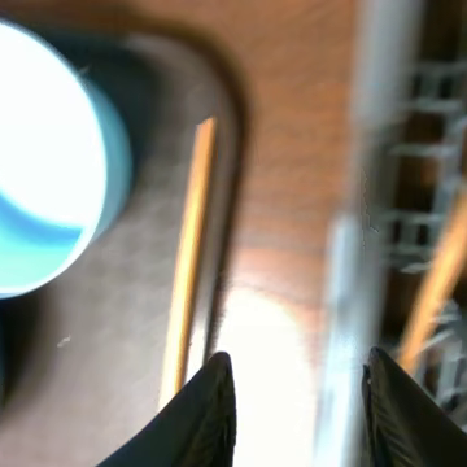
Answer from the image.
[request] Sideways distance, fingertips to the light-blue bowl at pixel x=5, y=156? (in inches) Just the number. Use signs: + is right.
[reply] -6.2
[request] How far does the hand need to go straight ahead to be even with the light-blue bowl at pixel x=5, y=156? (in inches) Just the number.
[reply] 5.9
[request] Given the wrist camera frame, should the end effector be moved up or down to point directly at the light-blue bowl at pixel x=5, y=156?
[reply] up
